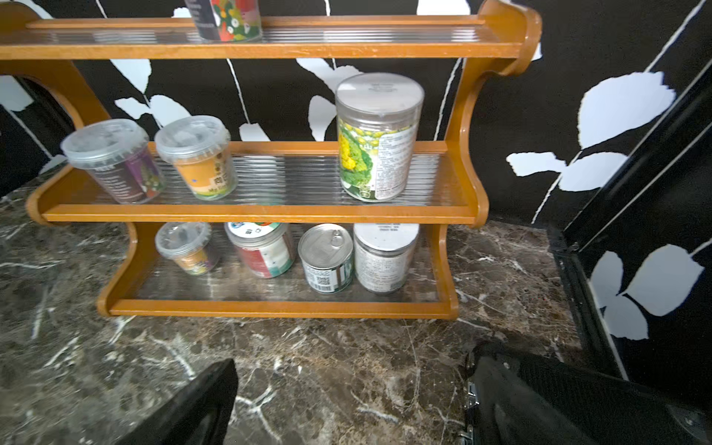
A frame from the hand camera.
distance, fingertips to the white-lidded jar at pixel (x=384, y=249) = 204 mm.
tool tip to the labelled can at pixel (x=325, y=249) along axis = 230 mm.
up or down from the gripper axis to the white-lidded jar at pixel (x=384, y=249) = Down.
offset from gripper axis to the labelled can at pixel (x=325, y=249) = Left by 40 mm, down by 88 mm.
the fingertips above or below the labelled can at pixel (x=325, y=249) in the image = Below.
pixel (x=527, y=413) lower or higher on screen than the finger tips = Lower.
